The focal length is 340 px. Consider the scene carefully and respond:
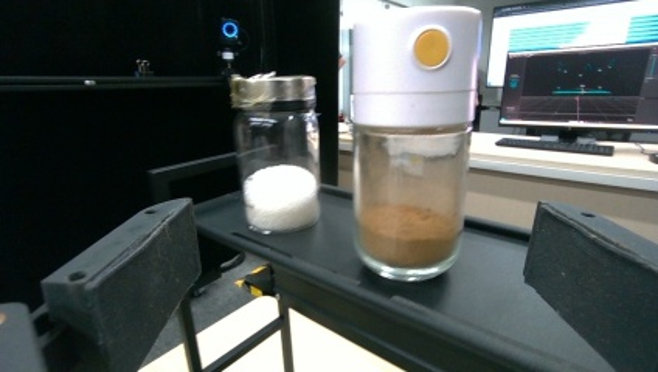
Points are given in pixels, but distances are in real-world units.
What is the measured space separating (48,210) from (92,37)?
0.552m

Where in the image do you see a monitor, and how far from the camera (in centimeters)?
[578, 70], 150.5 centimeters

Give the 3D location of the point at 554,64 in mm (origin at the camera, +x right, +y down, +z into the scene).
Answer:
(1044, -561, 1544)

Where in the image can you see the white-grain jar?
(278, 155)

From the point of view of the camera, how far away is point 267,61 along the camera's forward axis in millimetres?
1397

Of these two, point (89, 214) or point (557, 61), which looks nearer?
point (89, 214)

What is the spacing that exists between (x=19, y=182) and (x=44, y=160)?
85 millimetres

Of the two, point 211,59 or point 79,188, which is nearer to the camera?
point 79,188

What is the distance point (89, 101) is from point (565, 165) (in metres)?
1.677

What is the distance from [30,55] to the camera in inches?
37.03

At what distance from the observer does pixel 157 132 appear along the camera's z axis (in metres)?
1.256

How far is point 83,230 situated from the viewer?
3.667ft

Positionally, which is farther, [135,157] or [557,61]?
[557,61]

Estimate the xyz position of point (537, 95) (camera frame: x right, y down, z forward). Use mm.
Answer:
(1000, -433, 1601)

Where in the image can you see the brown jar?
(412, 155)

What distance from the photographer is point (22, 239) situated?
39.46 inches

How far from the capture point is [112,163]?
1156 mm

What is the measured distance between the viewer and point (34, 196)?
39.60 inches

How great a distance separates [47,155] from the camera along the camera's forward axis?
3.326 ft

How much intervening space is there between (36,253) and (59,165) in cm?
28.1
